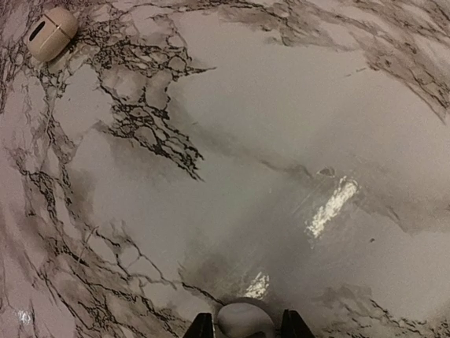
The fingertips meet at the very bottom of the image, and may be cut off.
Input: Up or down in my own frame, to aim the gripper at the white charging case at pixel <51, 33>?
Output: up
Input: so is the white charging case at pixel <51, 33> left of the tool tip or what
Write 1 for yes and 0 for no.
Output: 1
